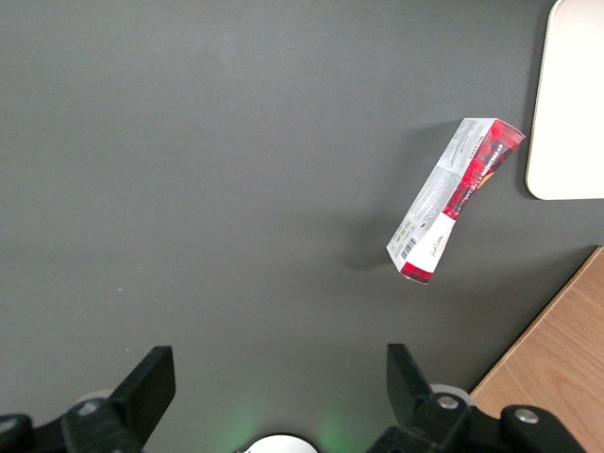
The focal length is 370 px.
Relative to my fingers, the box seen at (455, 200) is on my right.
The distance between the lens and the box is 424 millimeters.
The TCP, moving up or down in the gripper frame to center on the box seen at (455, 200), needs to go 44 millimeters up.
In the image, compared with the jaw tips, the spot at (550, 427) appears lower.
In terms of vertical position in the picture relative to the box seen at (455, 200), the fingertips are further down.
